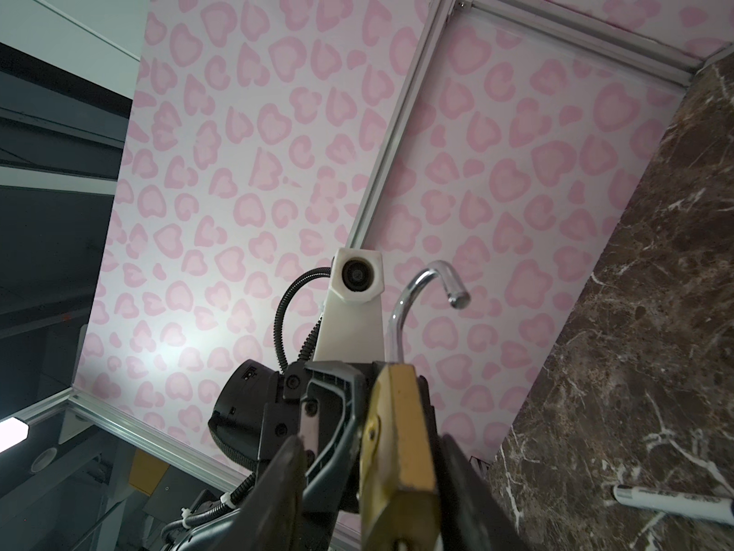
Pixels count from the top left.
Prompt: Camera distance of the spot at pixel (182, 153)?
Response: ~26 in.

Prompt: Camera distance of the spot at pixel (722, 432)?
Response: ~10 in.

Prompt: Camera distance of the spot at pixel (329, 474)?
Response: ~5 in.

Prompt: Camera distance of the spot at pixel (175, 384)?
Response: ~29 in.

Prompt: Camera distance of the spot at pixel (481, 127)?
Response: ~22 in.

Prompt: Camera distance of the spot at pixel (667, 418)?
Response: ~12 in.

